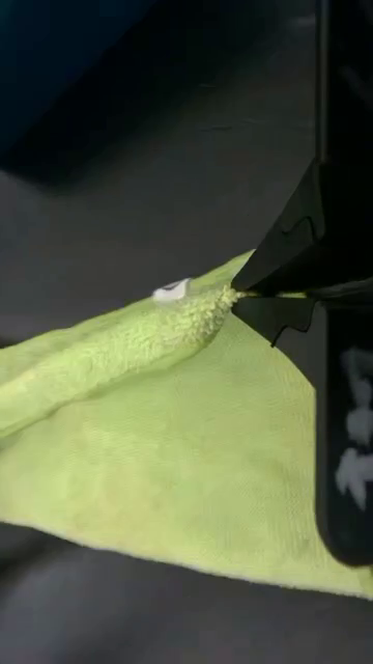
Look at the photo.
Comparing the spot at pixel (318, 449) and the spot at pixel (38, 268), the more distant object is the spot at pixel (38, 268).
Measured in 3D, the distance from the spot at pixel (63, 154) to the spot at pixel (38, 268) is 8cm.
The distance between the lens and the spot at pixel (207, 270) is 16cm.
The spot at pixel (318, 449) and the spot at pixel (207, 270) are 13cm apart.
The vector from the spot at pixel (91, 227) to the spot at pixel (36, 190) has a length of 7cm.
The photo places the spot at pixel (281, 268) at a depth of 7cm.
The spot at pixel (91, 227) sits 21cm from the camera.
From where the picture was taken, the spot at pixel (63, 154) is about 22cm away.
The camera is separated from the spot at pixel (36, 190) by 24cm.
